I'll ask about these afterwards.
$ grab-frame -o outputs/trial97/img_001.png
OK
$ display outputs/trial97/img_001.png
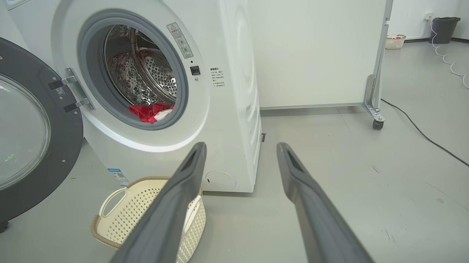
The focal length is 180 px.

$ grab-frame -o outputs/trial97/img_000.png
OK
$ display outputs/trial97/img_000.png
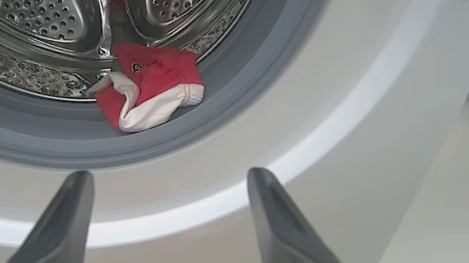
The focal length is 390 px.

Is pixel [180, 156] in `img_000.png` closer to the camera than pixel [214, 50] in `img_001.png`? yes
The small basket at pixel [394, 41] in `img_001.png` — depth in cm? 203.7 cm
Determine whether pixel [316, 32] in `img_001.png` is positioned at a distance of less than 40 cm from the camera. no
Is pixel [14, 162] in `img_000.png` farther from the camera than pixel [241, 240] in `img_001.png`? no
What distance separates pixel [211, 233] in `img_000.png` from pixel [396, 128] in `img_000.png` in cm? 17.4 cm
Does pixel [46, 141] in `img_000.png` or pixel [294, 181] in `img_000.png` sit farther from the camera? pixel [294, 181] in `img_000.png`
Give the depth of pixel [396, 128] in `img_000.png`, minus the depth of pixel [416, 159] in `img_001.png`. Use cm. -31.4 cm
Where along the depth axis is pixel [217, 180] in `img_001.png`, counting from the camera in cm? 62.0 cm
